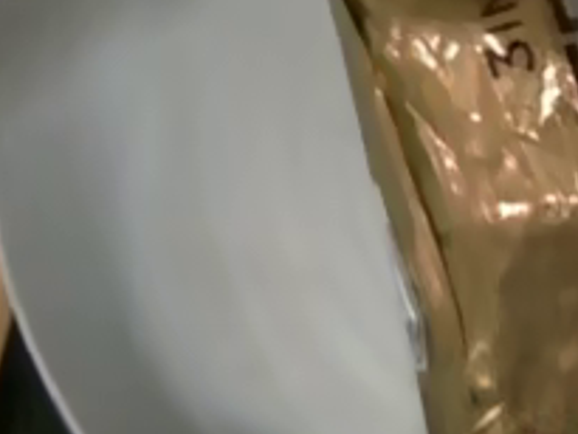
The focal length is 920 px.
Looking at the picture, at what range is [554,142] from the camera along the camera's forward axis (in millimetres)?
117

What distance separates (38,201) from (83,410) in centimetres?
3.4

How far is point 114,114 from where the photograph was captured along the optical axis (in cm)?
15.7

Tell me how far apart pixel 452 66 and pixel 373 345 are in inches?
2.23

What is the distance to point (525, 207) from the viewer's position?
0.396ft

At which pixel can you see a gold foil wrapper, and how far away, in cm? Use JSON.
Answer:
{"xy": [506, 297], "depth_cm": 12.5}

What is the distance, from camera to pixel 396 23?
0.12 meters

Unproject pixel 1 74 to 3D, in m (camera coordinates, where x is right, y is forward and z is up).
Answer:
(-0.042, 0.151, 0.022)

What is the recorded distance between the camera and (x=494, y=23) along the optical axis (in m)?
0.12

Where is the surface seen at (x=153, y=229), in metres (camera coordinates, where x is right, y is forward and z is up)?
(-0.021, 0.162, -0.002)

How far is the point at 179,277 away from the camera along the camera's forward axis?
16.3 centimetres

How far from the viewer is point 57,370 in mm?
158

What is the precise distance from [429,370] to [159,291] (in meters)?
0.05

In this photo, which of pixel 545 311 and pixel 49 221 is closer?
pixel 545 311

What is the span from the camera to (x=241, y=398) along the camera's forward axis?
0.17 metres

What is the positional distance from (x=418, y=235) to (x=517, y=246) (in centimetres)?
1.6

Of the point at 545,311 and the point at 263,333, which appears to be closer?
the point at 545,311

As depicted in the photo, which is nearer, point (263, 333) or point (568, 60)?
point (568, 60)
